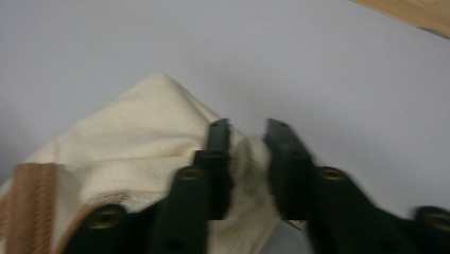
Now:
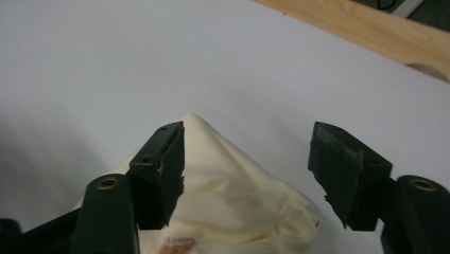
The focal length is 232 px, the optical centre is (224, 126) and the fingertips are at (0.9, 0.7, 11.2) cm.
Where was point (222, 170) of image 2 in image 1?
[193, 134]
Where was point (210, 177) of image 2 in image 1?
[178, 141]
